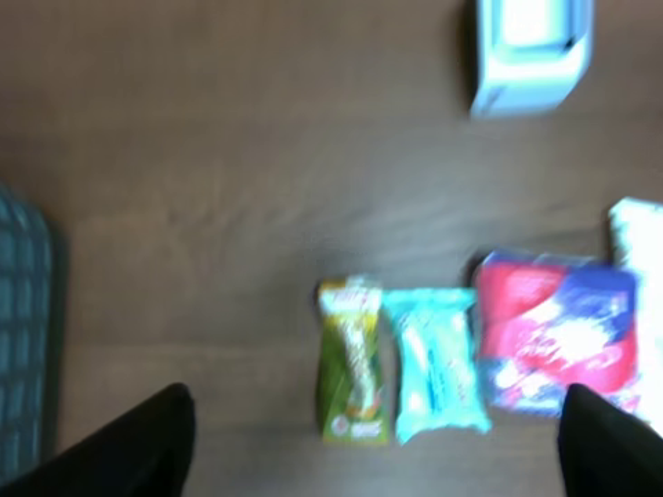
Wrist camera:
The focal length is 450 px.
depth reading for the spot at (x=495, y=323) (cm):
33.6
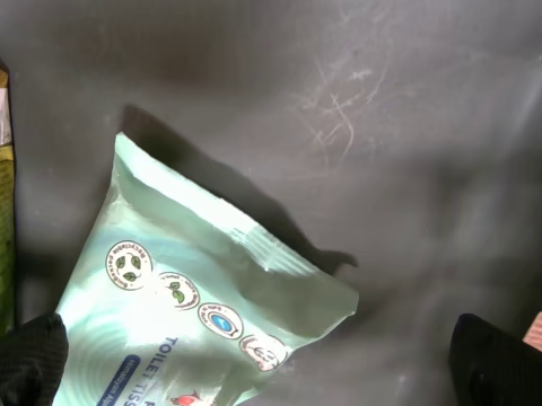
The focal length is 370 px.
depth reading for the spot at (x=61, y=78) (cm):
10.6
